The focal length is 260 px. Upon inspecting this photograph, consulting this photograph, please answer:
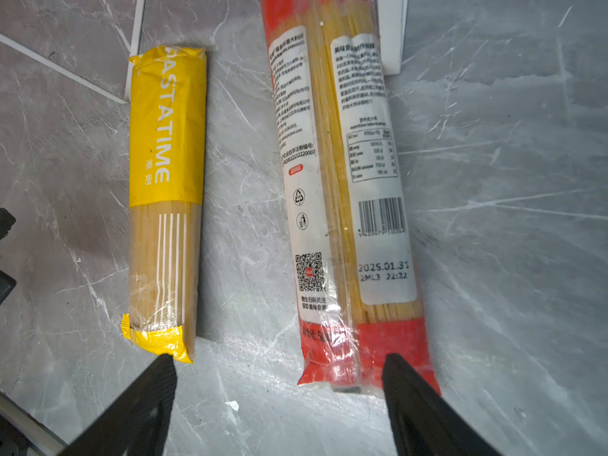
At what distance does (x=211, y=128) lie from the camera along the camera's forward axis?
241 mm

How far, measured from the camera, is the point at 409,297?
158 millimetres

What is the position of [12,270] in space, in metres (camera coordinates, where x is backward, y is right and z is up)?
(-0.340, -0.427, -0.059)

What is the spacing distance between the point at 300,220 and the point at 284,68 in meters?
0.10

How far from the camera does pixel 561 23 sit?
6.42 inches

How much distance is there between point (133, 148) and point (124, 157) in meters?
0.06

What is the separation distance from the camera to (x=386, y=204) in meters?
0.16

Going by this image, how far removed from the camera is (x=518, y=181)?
16.6cm

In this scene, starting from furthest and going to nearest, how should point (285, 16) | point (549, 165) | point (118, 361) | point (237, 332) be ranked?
1. point (118, 361)
2. point (237, 332)
3. point (285, 16)
4. point (549, 165)

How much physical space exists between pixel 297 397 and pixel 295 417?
1.5 cm

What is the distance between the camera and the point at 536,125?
0.16 metres

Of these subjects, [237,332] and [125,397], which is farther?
[237,332]

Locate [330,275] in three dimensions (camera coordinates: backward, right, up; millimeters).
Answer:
(-161, 16, -27)

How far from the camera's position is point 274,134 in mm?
219

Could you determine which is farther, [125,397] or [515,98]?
[515,98]

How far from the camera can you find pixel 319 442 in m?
0.19

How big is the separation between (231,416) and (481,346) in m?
0.20

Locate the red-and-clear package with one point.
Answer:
(345,197)
